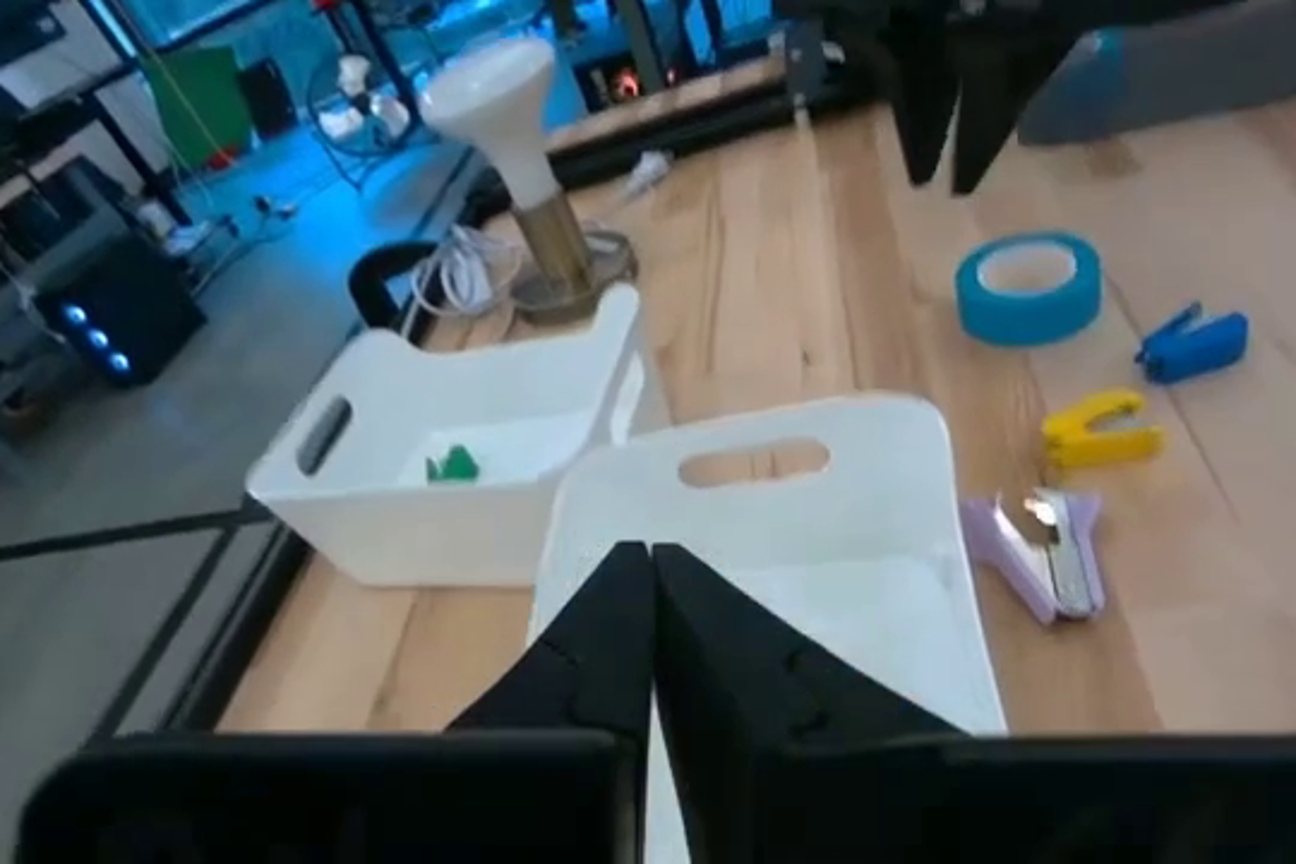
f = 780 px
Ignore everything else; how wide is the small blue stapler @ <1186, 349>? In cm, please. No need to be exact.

3

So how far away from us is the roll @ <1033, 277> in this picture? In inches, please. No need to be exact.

15

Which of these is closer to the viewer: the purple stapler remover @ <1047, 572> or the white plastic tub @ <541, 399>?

purple stapler remover

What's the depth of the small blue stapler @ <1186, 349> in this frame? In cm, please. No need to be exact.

31

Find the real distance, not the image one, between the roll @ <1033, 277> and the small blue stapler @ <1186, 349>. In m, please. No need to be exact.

0.08

